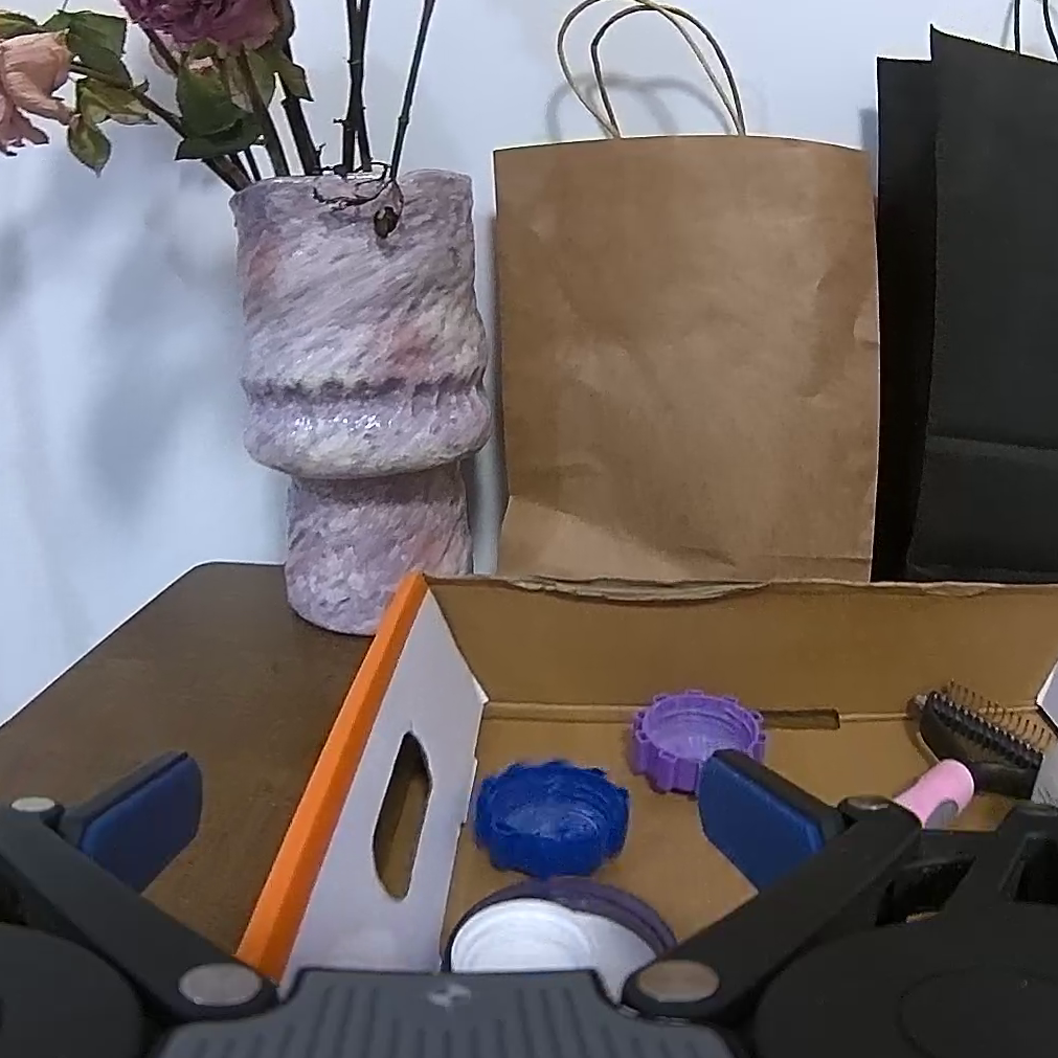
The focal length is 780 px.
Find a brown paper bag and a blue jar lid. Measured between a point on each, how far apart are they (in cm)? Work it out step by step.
Brown paper bag: pixel (685, 288), depth ~ 36.7 cm
Blue jar lid: pixel (558, 817), depth ~ 25.3 cm
Offset across the image ~ 24.0 cm
Depth offset = 36.7 - 25.3 = 11.4 cm
Distance = sqrt(offset across the image**2 + depth offset**2) = sqrt(24.0**2 + 11.4**2) = 26.6 cm
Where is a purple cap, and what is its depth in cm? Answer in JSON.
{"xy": [679, 733], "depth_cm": 29.5}
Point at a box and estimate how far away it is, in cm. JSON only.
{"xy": [476, 676], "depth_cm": 34.0}
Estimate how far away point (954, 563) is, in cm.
33.0
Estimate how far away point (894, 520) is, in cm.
35.8
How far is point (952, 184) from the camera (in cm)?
27.4
